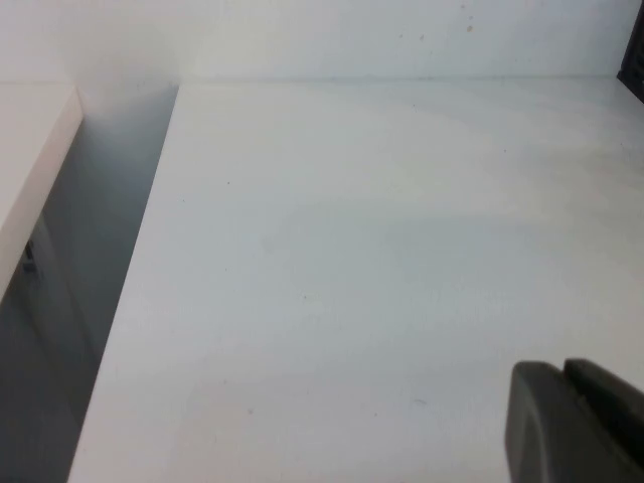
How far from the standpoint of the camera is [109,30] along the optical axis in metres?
0.538

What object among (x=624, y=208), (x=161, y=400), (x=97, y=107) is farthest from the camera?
(x=97, y=107)

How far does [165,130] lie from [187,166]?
159 mm

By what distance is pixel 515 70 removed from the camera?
592 mm

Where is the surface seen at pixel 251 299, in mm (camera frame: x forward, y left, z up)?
(356, 39, -29)

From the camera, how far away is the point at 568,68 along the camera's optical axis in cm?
59.5

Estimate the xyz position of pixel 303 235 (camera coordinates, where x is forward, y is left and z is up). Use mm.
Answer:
(402, 10, 9)

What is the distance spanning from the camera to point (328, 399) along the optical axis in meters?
0.303

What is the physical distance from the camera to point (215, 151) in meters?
0.483

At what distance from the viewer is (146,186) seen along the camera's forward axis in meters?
0.647

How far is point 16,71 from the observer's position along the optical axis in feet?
1.816

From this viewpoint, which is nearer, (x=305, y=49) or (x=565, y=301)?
(x=565, y=301)

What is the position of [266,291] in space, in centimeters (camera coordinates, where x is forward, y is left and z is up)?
(36.1, 3.1, -2.5)

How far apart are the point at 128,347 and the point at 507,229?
0.252m

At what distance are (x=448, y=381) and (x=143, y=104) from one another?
1.362 ft

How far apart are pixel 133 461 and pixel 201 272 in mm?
128

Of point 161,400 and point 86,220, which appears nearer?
point 161,400

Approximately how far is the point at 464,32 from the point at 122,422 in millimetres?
453

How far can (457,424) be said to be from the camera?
294 millimetres

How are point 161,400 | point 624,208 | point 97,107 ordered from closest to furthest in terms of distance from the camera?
point 161,400 → point 624,208 → point 97,107

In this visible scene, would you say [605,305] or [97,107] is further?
[97,107]

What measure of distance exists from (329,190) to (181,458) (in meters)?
0.227

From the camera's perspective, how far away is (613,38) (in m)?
0.578
